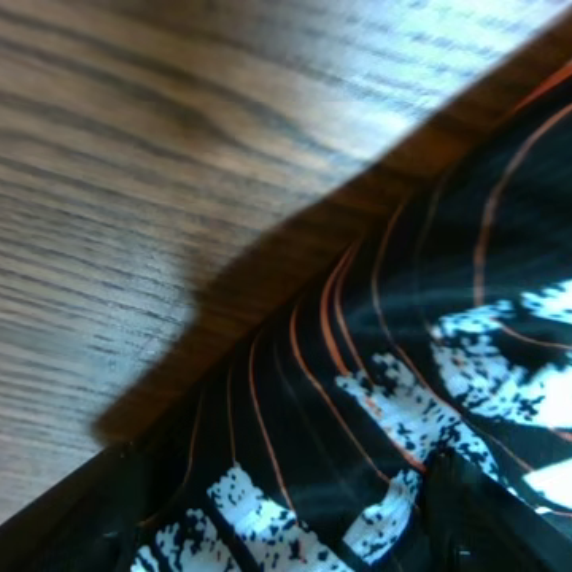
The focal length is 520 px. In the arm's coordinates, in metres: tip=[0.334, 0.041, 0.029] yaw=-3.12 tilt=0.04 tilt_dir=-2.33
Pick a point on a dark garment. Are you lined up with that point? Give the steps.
Dark garment: pixel (502, 405)
Going straight down, the gripper lands at: (282, 468)
Offset right in the image ≈ 0.043 m
Offset up in the image ≈ 0.009 m
Image right, in the arm's axes = (cos(yaw), sin(yaw)) = (cos(-3.12), sin(-3.12)) = (-1.000, -0.022)
Image up, in the arm's axes = (-sin(yaw), cos(yaw)) = (0.022, -1.000)
Move = offset right × image right + offset up × image up = 0.043 × (-1.000, -0.022) + 0.009 × (0.022, -1.000) = (-0.043, -0.010) m
Goal = tip + move = (0.334, 0.041) + (-0.043, -0.010) = (0.291, 0.031) m
Length of the move = √((-0.043)² + (-0.010)²) = 0.044 m
Lined up (within 0.02 m)? 0.044 ≥ 0.02, so no
